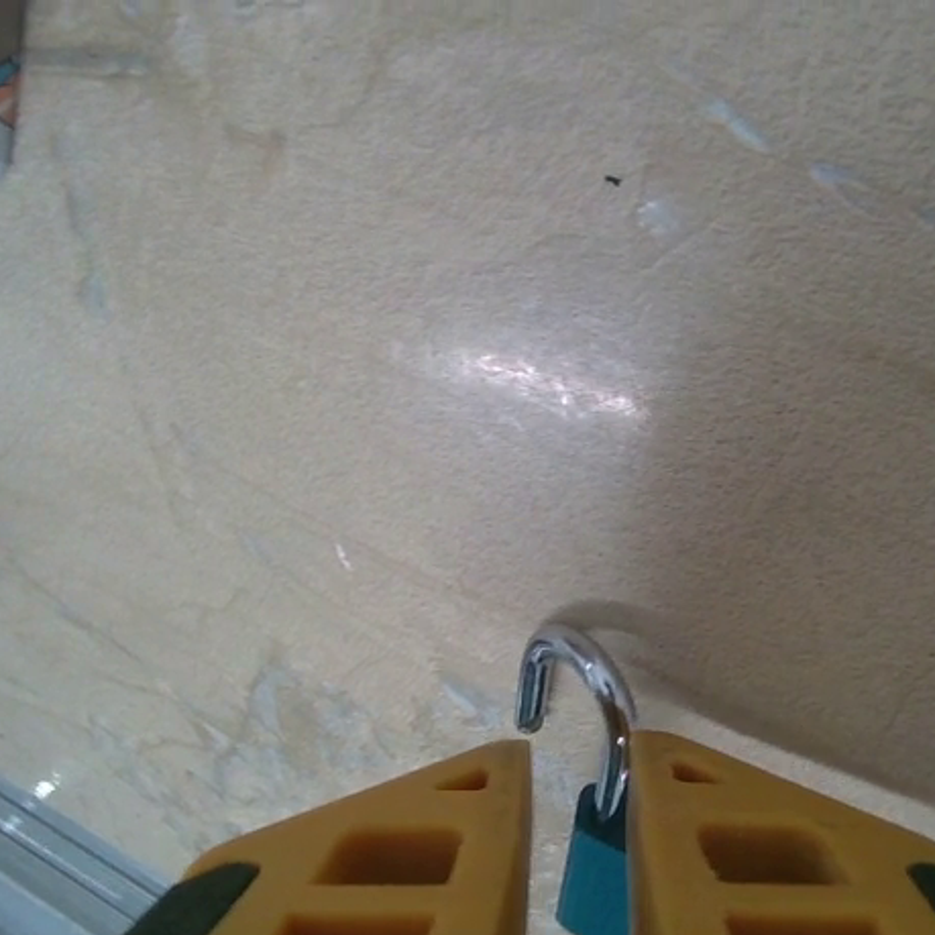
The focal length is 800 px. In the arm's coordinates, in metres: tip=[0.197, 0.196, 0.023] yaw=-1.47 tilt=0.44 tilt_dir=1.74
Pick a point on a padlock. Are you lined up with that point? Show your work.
Padlock: pixel (591, 881)
Where the gripper would land: (625, 733)
Offset right in the picture ~ -0.001 m
Offset up in the picture ~ -0.018 m
Picture right, in the arm's axes = (cos(yaw), sin(yaw)) = (cos(-1.47), sin(-1.47)) = (0.101, -0.995)
Picture up, in the arm's axes = (-sin(yaw), cos(yaw)) = (0.995, 0.101)
Move = offset right * picture right + offset up * picture up = -0.001 * (0.101, -0.995) + (-0.018) * (0.995, 0.101) = (-0.018, -0.001) m
Target = tip + move = (0.197, 0.196) + (-0.018, -0.001) = (0.179, 0.195) m
Length of the move = sqrt((-0.018)**2 + (-0.001)**2) = 0.018 m
Lined up (within 0.02 m)? 0.018 < 0.02, so yes
